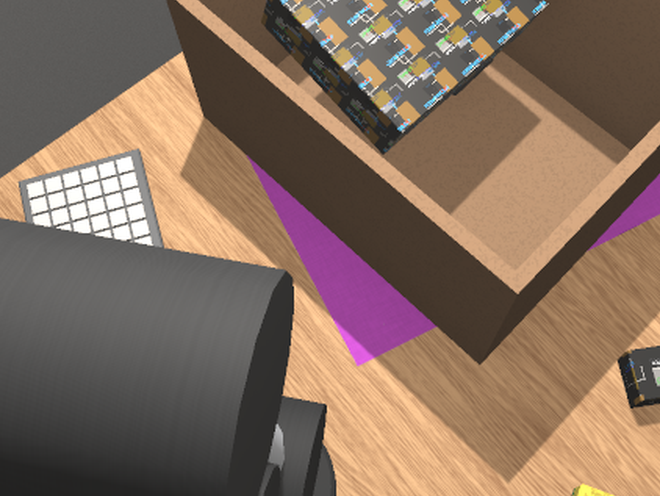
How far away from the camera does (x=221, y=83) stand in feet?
2.75

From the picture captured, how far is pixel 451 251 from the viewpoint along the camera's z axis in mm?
697

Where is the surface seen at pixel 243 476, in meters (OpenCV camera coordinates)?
(-0.031, 0.081, 0.315)

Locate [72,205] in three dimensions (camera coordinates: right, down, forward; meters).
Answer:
(-0.266, -0.044, 0.919)

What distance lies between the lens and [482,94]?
3.177ft

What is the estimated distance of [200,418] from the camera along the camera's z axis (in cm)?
28.4

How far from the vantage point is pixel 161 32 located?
4.055 ft

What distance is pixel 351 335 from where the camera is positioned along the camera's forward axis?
2.875ft

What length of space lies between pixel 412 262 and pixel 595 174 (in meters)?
0.27

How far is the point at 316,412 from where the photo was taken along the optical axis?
61.9cm

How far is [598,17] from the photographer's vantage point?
0.83 metres

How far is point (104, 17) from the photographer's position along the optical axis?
3.722ft

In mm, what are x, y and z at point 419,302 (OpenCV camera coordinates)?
(88, 53, 862)
